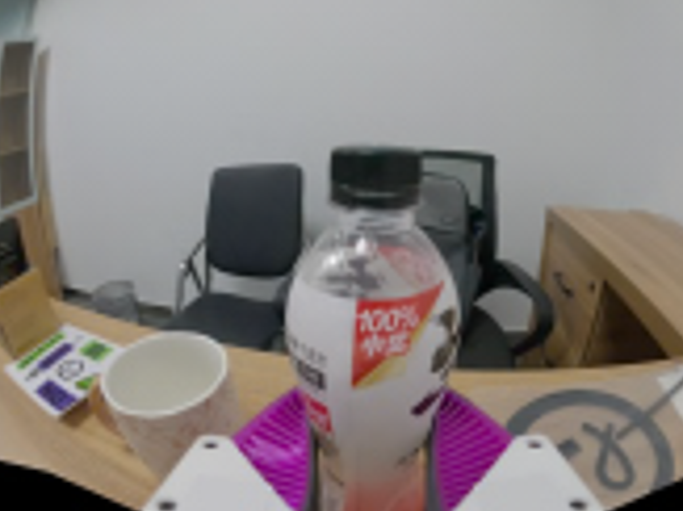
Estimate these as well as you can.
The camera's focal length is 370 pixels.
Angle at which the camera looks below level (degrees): 20
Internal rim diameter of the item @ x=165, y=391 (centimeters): 8.3
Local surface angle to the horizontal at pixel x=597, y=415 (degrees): 0
